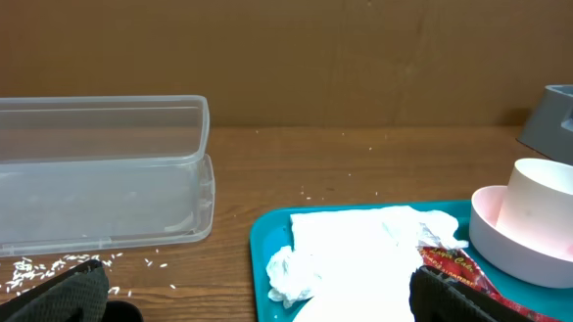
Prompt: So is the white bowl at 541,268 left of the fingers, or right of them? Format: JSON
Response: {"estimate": "right"}

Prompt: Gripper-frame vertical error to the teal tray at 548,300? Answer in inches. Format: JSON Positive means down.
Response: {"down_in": 6.5}

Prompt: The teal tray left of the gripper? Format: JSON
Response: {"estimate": false}

